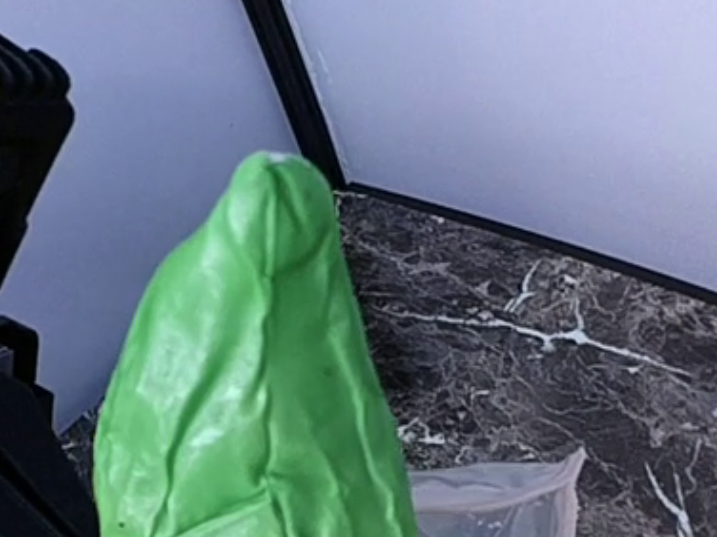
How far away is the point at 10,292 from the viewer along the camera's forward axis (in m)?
0.55

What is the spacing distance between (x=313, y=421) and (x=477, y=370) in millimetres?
465

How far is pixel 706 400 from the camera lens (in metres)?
0.44

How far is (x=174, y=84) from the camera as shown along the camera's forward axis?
2.082ft

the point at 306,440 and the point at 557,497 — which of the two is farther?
the point at 557,497

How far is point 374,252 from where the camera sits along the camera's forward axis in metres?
0.67

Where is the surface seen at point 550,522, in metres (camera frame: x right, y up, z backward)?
(0.129, -0.163, -0.395)

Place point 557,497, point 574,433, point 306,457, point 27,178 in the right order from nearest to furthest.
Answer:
point 306,457 → point 27,178 → point 557,497 → point 574,433

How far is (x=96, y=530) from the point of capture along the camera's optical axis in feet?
0.39

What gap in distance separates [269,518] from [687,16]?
471mm

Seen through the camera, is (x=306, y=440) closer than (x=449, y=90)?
Yes

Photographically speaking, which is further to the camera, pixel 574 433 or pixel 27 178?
pixel 574 433

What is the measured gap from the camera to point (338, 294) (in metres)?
0.08

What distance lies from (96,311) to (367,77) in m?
0.37

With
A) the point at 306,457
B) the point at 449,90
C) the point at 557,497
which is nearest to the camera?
the point at 306,457

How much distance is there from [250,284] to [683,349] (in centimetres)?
49.6

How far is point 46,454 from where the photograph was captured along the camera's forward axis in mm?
128

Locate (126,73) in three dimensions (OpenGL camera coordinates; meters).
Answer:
(-0.222, 0.194, -0.592)

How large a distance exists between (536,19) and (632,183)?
15.9 centimetres

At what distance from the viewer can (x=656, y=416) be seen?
444 mm

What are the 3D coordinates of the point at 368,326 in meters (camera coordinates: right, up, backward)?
(0.010, -0.052, -0.591)

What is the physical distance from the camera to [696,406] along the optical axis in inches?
17.31

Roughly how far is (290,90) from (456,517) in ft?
1.68
